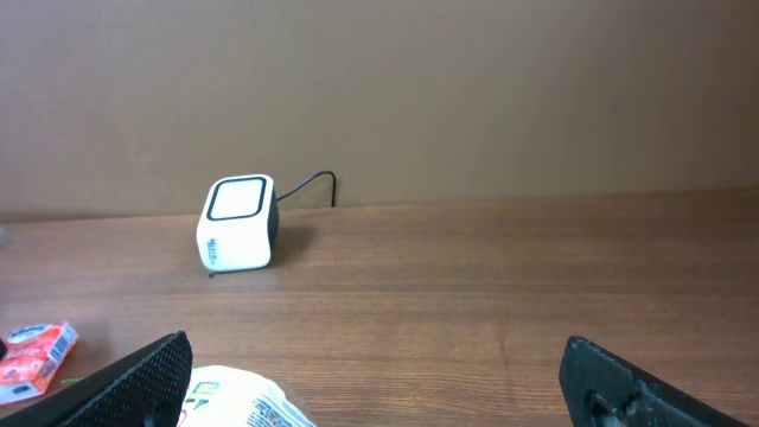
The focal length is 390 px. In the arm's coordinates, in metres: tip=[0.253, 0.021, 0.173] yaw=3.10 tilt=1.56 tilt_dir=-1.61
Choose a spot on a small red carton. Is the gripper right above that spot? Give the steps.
Small red carton: at (40, 343)
Going straight down, the gripper lands: below the image
Gap right in the image ≈ -0.328 m
Gap up in the image ≈ 0.195 m
Image right, in the arm's axes = (cos(yaw), sin(yaw)) = (cos(3.10), sin(3.10)) = (-0.999, 0.042)
Image up, in the arm's axes = (-sin(yaw), cos(yaw)) = (-0.042, -0.999)
Move = gap right × image right + gap up × image up = -0.328 × (-0.999, 0.042) + 0.195 × (-0.042, -0.999) = (0.319, -0.209) m
New position = tip + move = (0.253, 0.021) + (0.319, -0.209) = (0.572, -0.188) m
Distance to move = √(0.319² + (-0.209)²) = 0.381 m
Lined up (within 0.02 m)? 0.381 ≥ 0.02, so no
